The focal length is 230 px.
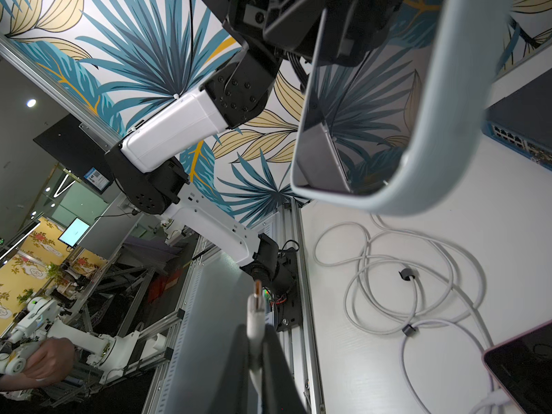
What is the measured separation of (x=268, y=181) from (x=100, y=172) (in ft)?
1.906

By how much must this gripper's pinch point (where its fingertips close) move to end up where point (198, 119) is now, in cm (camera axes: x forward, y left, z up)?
(16.9, 8.4, 14.6)

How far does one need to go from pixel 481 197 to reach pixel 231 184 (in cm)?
61.3

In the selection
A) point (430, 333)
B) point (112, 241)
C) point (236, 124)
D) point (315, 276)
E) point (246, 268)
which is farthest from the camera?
point (112, 241)

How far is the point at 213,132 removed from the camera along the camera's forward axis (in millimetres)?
272

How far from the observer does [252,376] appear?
81 millimetres

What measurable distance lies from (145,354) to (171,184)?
768mm

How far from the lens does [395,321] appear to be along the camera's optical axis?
389 mm

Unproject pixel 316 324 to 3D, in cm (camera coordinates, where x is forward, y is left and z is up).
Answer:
(47.9, -7.7, -22.0)

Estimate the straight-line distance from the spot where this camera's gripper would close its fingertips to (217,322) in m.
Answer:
0.667

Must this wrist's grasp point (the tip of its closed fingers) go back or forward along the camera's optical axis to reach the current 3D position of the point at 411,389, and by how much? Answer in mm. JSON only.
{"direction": "forward", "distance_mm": 235}

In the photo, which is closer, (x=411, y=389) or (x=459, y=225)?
(x=411, y=389)

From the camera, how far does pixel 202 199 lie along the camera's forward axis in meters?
0.422

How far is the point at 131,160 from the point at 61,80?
52.3 cm

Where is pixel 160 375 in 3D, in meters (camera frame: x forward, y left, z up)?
(0.698, 0.361, -0.490)

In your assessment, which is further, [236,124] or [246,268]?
[246,268]

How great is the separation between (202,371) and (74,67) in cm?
82.3

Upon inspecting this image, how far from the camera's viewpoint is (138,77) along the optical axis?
0.581 metres

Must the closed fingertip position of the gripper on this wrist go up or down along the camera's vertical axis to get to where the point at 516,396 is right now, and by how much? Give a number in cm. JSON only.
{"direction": "down", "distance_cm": 13.3}

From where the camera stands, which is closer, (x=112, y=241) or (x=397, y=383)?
(x=397, y=383)

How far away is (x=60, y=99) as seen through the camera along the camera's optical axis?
587mm

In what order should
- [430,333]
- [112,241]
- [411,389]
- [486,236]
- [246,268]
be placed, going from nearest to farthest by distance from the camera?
[411,389] → [430,333] → [486,236] → [246,268] → [112,241]

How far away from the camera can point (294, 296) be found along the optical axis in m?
0.544

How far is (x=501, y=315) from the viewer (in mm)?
322

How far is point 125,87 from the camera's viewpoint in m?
0.593

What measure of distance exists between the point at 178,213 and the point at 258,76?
0.270m

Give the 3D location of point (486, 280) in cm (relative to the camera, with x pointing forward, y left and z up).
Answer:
(35.2, -28.8, -9.4)
